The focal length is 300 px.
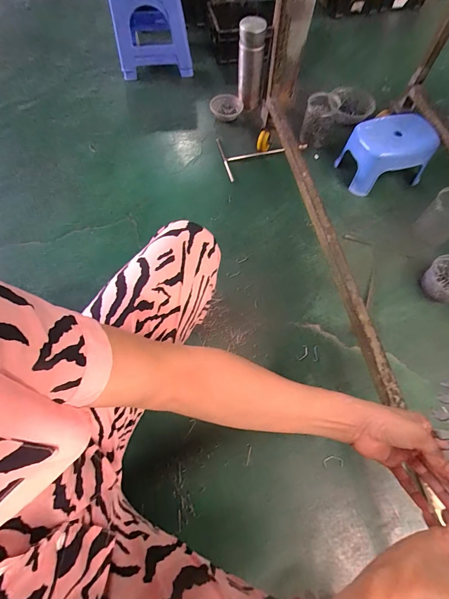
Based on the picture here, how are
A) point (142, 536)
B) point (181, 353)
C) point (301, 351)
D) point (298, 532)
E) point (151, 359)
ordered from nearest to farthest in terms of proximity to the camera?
point (151, 359), point (181, 353), point (142, 536), point (298, 532), point (301, 351)

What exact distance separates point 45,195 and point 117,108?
1.705ft

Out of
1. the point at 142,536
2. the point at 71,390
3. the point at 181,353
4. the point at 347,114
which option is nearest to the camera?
the point at 71,390

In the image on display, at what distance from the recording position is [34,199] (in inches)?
36.71

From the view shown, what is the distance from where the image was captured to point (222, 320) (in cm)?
74.7

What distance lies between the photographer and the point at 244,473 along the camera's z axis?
2.048ft

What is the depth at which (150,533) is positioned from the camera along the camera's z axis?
0.443 metres

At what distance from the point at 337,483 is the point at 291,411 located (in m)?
0.391

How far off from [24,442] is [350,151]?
3.309 ft

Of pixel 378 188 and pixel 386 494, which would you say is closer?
pixel 386 494

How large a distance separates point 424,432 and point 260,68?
1.165 meters

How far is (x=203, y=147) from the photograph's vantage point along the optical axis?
3.264 ft

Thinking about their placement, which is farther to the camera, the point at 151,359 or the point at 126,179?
the point at 126,179

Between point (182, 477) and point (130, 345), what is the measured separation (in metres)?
0.459

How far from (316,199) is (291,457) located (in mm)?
581

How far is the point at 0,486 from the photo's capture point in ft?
0.621

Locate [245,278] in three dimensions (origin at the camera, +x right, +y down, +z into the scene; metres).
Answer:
(0.059, -0.058, 0.794)

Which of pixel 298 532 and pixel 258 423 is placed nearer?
pixel 258 423

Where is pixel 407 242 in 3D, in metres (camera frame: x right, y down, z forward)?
(0.520, -0.162, 0.807)

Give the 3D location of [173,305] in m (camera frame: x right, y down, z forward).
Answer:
(-0.075, 0.008, 0.445)

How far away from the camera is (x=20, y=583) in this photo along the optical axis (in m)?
0.246

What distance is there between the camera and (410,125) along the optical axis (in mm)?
822

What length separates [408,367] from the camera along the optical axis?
0.686 metres
